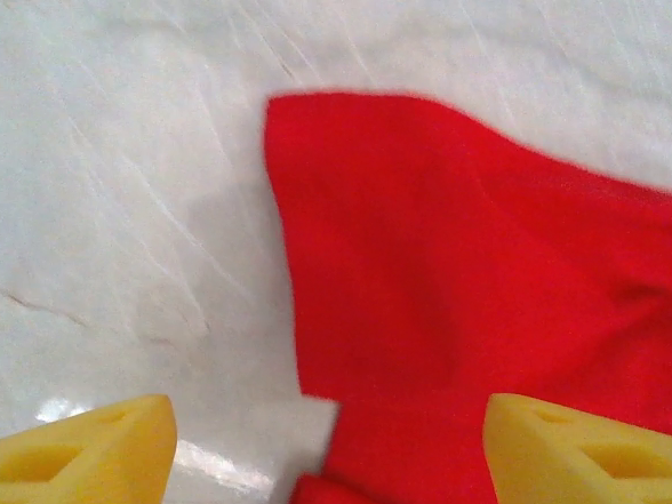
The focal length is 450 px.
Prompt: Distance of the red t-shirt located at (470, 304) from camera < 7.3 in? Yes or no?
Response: Yes.

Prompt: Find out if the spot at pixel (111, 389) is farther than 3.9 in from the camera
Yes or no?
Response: Yes.

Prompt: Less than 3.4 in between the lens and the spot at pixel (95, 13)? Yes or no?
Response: No.

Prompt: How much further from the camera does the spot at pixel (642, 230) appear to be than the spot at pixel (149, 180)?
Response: 0.9 in.

